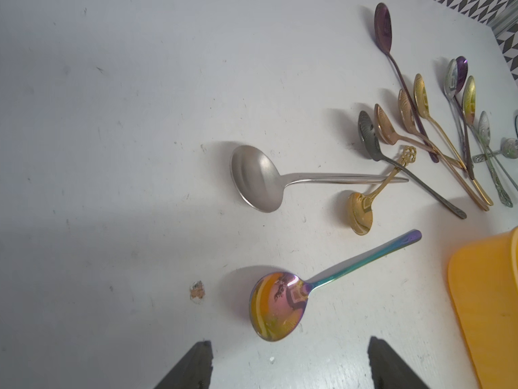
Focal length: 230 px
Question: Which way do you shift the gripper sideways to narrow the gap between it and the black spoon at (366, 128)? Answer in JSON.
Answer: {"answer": "right"}

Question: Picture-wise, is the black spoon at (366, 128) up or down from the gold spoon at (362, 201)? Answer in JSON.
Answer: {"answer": "up"}

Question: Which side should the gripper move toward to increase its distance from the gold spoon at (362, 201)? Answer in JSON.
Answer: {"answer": "left"}

